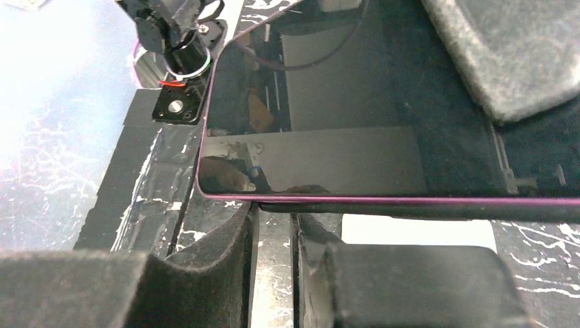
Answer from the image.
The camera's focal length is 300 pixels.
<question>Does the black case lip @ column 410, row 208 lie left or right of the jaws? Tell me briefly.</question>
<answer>In this image, the black case lip @ column 410, row 208 sits on the gripper's right.</answer>
